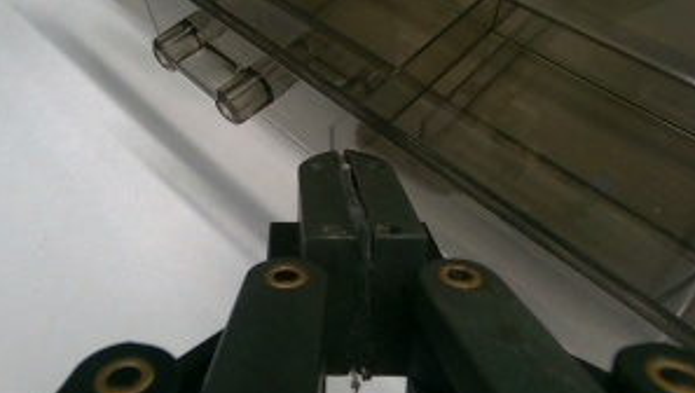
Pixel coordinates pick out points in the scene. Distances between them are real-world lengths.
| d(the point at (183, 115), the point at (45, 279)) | 7 cm |
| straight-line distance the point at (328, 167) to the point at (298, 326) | 4 cm |
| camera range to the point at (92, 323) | 14 cm |
